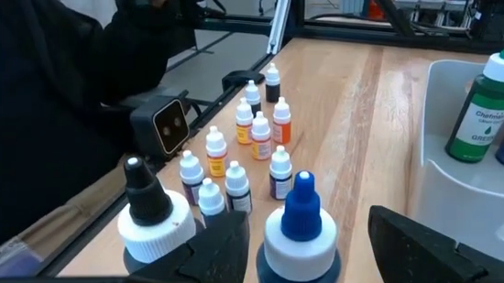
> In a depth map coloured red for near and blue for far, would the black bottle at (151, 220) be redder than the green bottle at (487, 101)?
yes
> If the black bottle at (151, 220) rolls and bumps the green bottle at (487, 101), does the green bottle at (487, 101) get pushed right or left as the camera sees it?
right
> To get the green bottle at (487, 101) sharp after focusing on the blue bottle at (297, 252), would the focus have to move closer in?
no
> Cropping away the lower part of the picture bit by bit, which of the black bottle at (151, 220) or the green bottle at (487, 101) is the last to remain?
the green bottle
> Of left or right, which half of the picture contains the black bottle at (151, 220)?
left
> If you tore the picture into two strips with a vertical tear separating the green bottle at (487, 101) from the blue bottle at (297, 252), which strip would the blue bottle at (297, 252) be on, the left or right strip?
left
